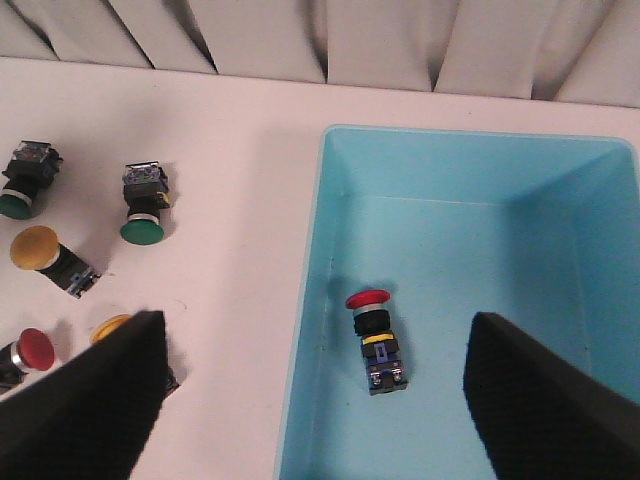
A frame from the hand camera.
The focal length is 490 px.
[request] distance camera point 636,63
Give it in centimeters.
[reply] approx. 44.8 cm
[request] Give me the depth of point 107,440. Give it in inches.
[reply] approx. 3.1 in
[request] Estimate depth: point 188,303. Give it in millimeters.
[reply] approx. 458 mm
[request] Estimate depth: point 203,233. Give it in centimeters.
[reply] approx. 48.7 cm
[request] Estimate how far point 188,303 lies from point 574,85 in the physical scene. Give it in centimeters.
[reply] approx. 43.3 cm
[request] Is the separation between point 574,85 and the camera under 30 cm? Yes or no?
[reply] no
